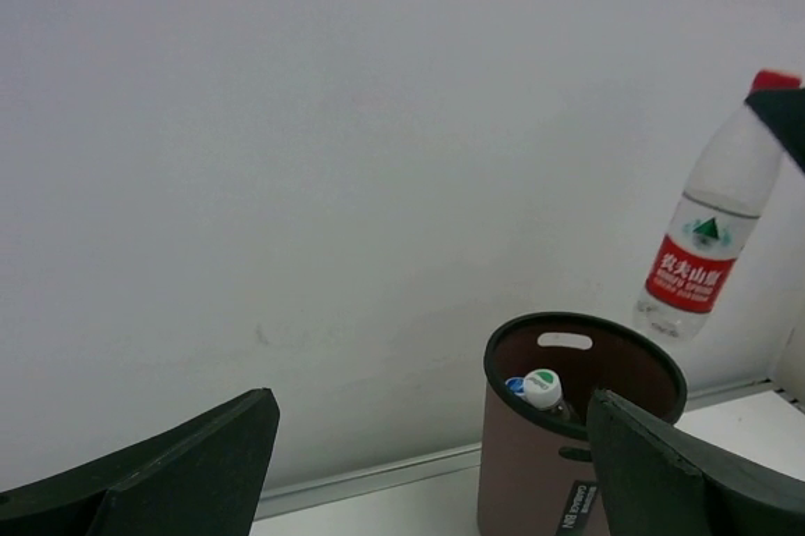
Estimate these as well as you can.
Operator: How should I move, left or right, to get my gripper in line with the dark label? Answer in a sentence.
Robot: Relative to the gripper, the dark label is on the right.
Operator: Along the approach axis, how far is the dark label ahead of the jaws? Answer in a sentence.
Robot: Measured along the approach axis, the fingertips are short of the dark label by 13.2 cm.
